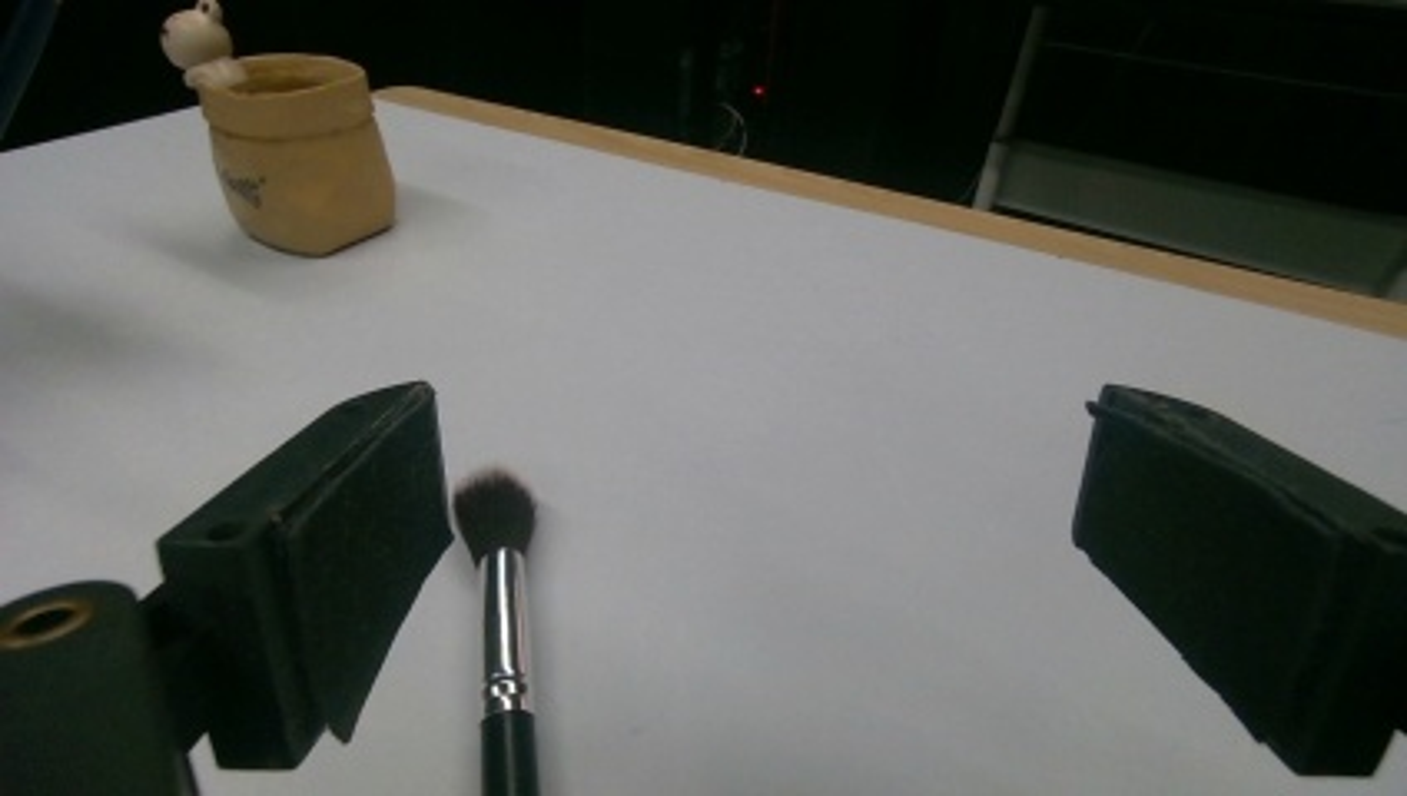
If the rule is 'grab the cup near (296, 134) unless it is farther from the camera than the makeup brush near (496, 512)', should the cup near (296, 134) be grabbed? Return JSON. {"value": "no"}
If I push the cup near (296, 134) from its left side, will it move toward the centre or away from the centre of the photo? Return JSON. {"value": "toward the centre"}
